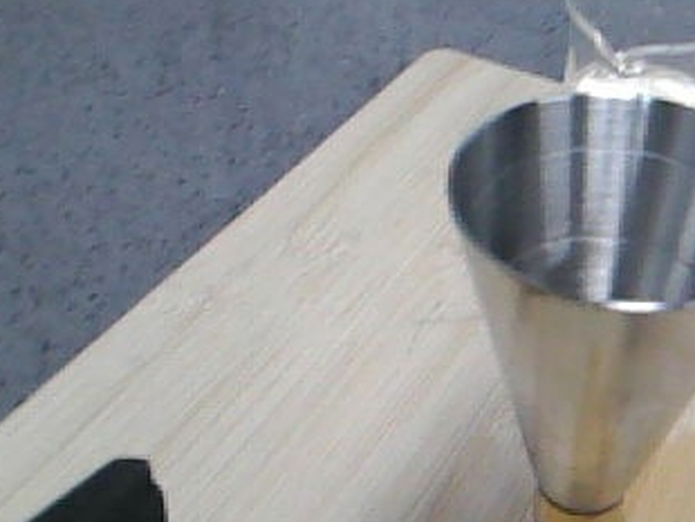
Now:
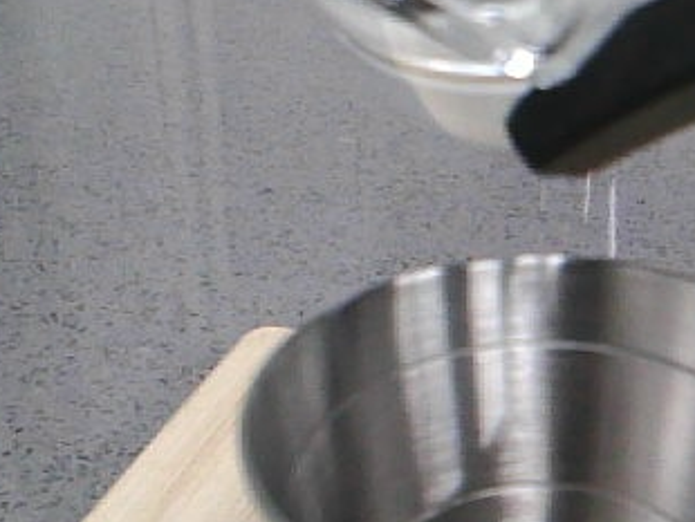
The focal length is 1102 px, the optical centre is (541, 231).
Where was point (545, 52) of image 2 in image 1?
moved
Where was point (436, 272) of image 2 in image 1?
moved
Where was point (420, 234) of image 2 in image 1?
out of view
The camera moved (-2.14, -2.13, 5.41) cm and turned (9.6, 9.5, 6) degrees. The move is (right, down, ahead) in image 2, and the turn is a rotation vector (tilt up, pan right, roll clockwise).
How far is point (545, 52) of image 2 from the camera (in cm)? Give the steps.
Same point in image 1: it moved, so can't triangulate
Depth by eye ≈ 8.8 cm
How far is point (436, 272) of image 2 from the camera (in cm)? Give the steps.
Same point in image 1: it moved, so can't triangulate
Depth by eye ≈ 10.7 cm
